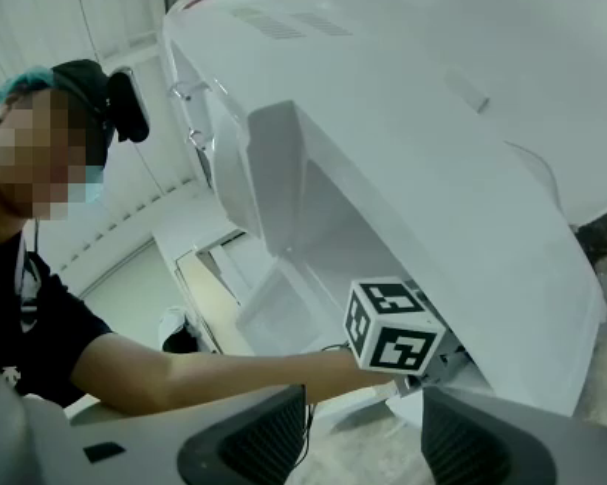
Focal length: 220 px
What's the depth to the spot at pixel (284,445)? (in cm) 6.9cm
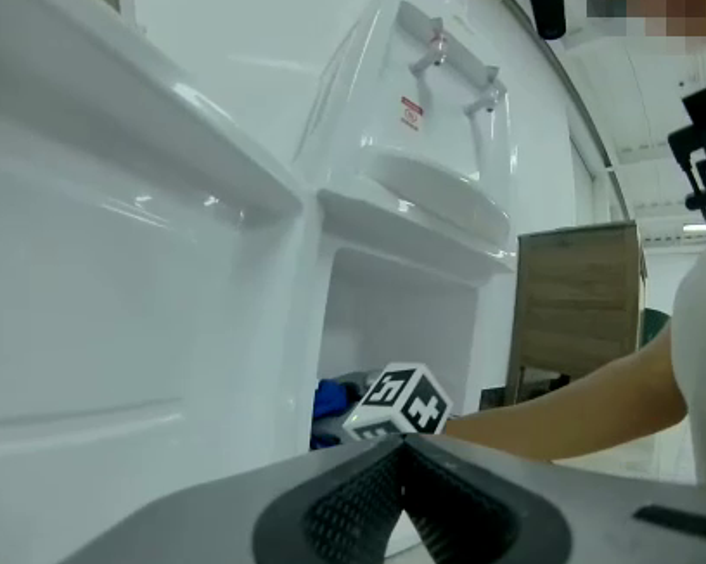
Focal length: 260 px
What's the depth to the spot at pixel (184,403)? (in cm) 17.0cm
